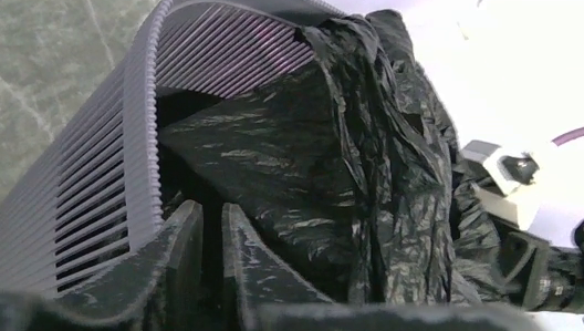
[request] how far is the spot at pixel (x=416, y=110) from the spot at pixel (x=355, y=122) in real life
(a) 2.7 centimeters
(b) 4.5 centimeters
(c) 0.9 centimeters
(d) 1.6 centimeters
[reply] a
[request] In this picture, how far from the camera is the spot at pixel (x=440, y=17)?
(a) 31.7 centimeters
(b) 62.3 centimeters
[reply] b
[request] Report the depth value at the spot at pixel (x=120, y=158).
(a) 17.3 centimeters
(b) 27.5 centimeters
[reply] a
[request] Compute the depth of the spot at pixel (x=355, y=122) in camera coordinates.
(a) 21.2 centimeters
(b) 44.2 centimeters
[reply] a
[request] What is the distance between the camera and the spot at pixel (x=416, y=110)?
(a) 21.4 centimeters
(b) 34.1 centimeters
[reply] a
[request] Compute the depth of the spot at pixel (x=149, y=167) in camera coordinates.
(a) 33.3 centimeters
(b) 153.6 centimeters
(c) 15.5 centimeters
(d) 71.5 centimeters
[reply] c
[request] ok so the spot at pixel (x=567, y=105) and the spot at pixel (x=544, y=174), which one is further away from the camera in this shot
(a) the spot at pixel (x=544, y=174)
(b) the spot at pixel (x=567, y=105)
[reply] b
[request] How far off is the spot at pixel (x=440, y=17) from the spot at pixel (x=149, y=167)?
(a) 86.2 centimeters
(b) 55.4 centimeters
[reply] b
